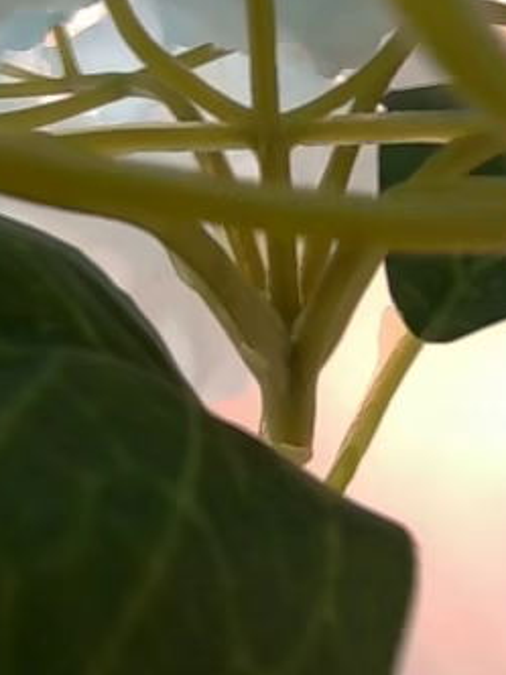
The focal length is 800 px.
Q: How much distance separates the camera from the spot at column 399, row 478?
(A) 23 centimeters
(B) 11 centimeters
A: A
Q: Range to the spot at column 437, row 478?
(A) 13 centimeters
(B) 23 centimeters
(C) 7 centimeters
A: B
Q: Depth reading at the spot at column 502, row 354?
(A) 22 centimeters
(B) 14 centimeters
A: A
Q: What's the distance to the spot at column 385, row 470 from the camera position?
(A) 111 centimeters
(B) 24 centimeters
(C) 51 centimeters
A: B
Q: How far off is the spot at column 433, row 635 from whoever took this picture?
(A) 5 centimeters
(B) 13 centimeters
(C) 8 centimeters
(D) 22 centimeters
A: D
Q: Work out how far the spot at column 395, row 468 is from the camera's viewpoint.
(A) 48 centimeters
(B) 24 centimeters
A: B
